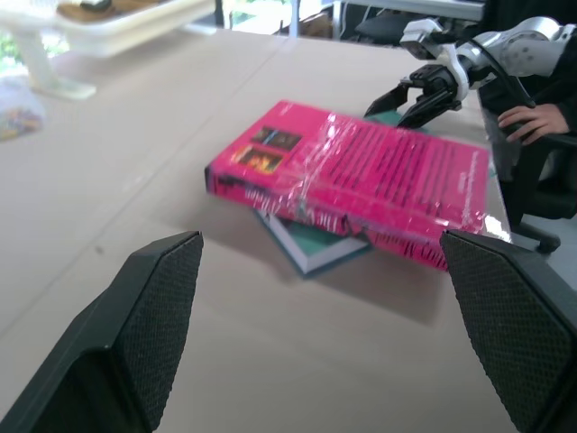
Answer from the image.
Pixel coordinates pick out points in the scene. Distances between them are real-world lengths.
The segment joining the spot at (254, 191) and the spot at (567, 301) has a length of 10 inches.
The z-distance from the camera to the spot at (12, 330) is 9 inches.
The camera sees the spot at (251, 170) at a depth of 12 inches.
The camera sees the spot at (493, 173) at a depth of 16 inches.
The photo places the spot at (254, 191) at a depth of 12 inches.
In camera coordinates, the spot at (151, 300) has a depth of 3 inches.
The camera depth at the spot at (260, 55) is 25 inches.
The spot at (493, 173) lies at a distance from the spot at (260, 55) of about 18 inches.
